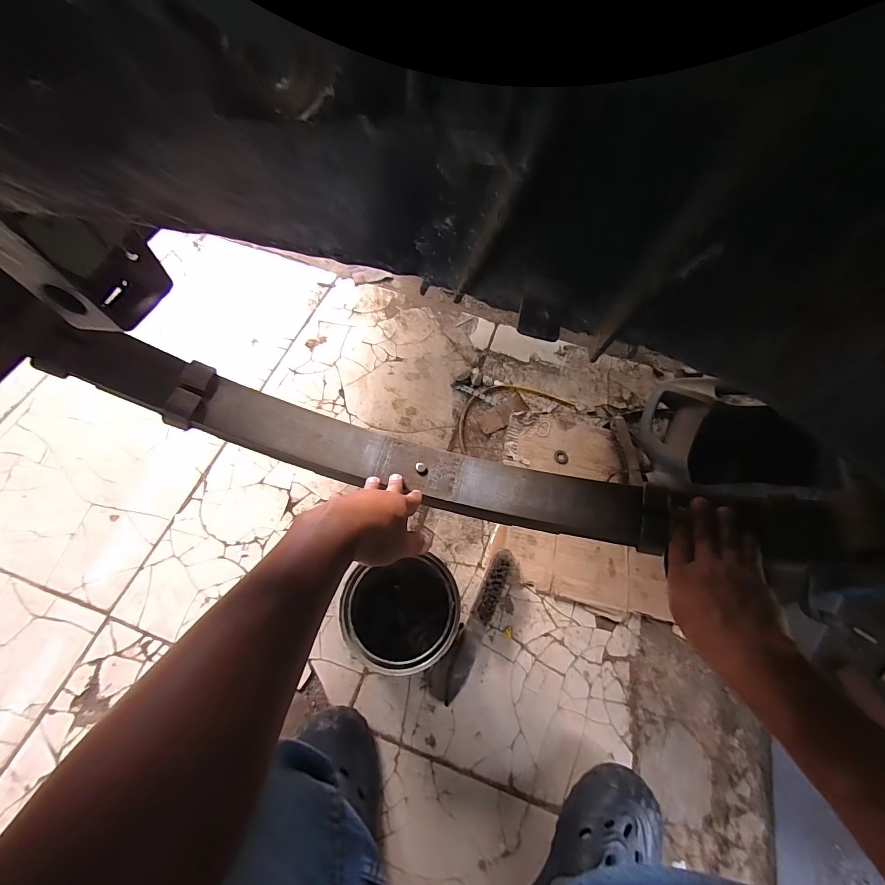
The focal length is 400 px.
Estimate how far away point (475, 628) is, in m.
0.59
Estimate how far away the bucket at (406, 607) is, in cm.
56.4
